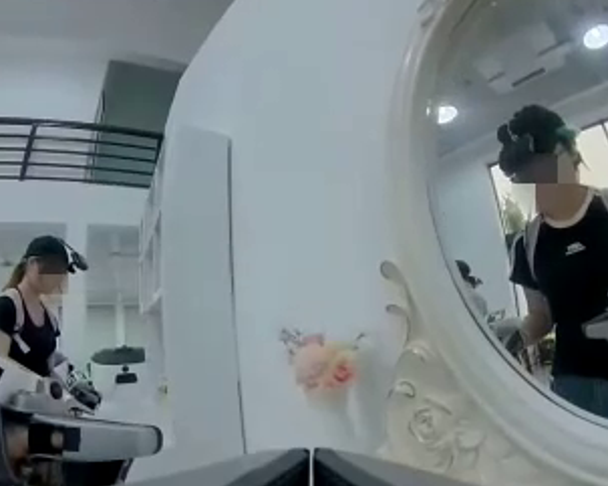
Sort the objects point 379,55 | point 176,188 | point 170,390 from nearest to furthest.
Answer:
point 379,55 → point 170,390 → point 176,188

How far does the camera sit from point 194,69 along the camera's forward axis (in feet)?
8.360

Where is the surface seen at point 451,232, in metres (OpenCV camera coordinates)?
(0.194, -0.018, 0.380)

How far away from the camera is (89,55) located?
3745 mm

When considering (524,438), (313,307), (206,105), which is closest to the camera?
(524,438)

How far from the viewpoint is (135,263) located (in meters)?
3.289

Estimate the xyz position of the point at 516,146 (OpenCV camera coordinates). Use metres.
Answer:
(0.262, -0.131, 0.338)

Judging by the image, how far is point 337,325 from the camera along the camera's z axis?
558 mm

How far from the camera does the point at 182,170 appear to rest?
3.750ft

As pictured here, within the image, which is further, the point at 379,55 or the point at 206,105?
the point at 206,105

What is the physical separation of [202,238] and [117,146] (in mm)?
3481

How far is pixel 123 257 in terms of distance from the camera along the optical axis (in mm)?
3232

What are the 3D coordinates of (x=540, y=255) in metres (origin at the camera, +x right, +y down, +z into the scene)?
(0.271, 0.004, 0.299)

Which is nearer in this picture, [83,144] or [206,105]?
[206,105]

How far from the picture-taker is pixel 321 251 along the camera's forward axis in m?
0.635

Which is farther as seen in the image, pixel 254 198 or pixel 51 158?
pixel 51 158

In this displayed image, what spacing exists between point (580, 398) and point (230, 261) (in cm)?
107.1

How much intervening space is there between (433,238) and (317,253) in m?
0.302

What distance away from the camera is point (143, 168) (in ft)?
12.325

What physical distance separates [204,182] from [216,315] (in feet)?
1.679

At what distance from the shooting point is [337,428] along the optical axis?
405 mm

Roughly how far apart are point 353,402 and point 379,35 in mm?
675

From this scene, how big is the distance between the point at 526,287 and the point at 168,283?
990 mm
